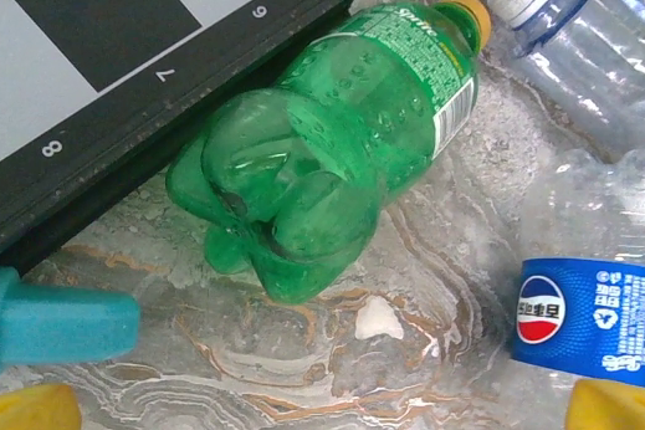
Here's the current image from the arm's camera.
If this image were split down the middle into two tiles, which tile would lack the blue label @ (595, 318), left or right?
left
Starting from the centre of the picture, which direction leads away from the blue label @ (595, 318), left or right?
left
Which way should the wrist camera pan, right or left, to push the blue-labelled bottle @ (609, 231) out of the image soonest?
left
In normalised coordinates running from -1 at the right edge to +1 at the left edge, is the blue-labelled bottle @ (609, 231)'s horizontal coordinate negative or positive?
negative
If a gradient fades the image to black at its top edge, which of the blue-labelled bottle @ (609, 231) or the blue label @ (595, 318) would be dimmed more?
the blue-labelled bottle
